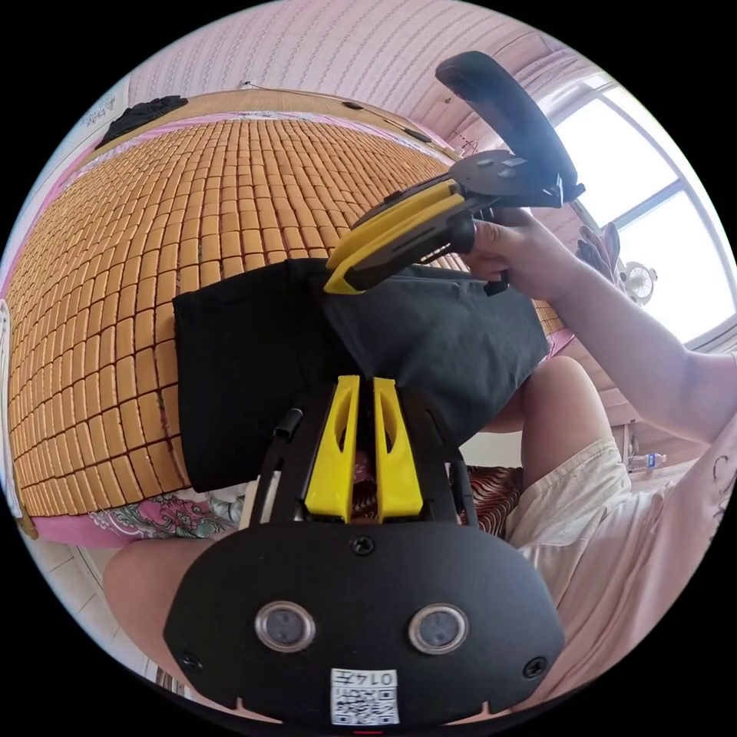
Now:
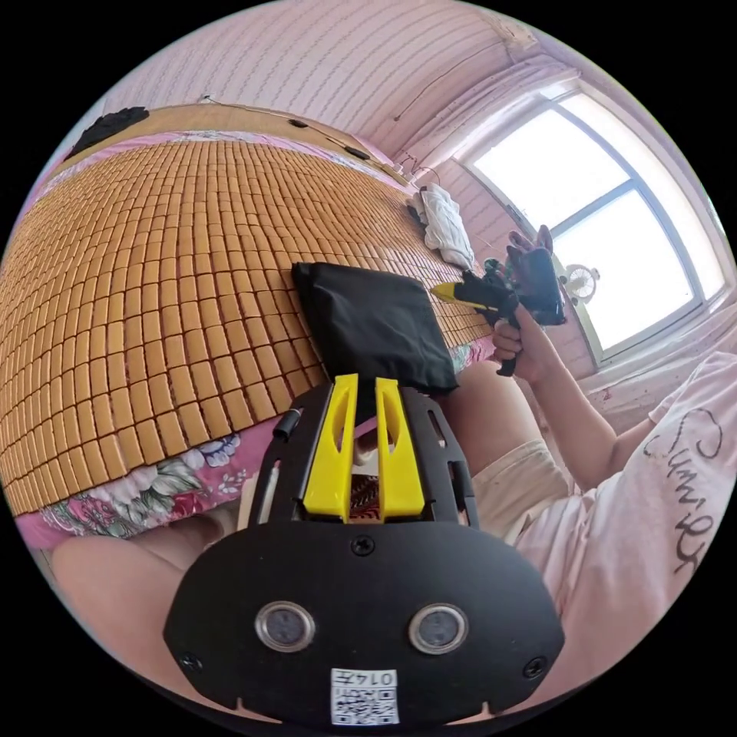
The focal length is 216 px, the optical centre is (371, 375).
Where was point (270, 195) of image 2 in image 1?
[358, 173]
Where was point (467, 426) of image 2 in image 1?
[548, 418]
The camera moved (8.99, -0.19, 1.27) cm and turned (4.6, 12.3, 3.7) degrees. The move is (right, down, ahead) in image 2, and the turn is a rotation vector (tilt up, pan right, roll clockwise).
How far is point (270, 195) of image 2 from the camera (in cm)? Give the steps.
In image 1: (358, 173)
Lens distortion: too large to triangulate
Estimated depth ≈ 33.4 cm
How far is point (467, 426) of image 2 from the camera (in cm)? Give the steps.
In image 1: (548, 418)
Lens distortion: too large to triangulate
Estimated depth ≈ 38.5 cm
